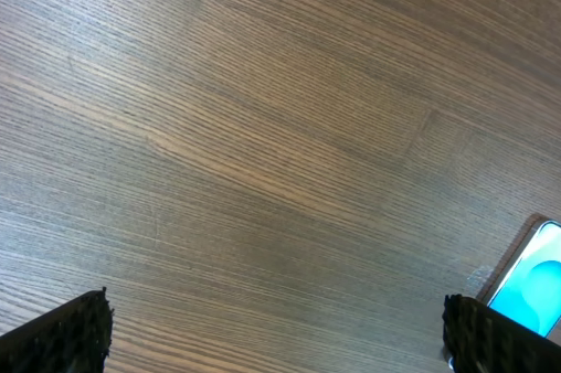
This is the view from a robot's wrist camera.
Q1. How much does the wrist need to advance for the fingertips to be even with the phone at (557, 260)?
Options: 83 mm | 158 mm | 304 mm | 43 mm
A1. 158 mm

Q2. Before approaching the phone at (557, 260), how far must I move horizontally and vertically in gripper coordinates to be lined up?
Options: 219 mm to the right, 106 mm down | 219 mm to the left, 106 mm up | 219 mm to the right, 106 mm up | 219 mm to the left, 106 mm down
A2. 219 mm to the right, 106 mm down

